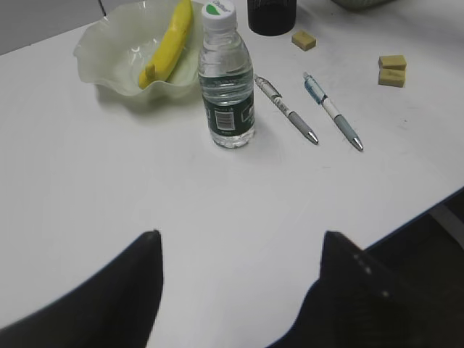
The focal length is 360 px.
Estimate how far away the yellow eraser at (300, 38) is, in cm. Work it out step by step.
Real size ≈ 3.6 cm
Edge pixels: (294, 34), (313, 47)
Size in the image = √((313 − 294)² + (47 − 34)²) = 23 px
Depth = focal length × real size / size in the image = 360 × 3.6 / 23 = 56.3 cm
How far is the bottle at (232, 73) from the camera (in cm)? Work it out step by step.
Real size ≈ 5.6 cm
Edge pixels: (198, 75), (252, 72)
Size in the image = √((252 − 198)² + (75 − 72)²) = 54 px
Depth = focal length × real size / size in the image = 360 × 5.6 / 54 = 37.3 cm
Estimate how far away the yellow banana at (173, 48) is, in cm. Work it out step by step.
Real size ≈ 3.0 cm
Edge pixels: (162, 42), (181, 52)
Size in the image = √((181 − 162)² + (52 − 42)²) = 21 px
Depth = focal length × real size / size in the image = 360 × 3.0 / 21 = 51.4 cm
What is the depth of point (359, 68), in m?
0.510
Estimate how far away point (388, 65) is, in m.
0.491
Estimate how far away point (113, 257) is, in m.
0.369
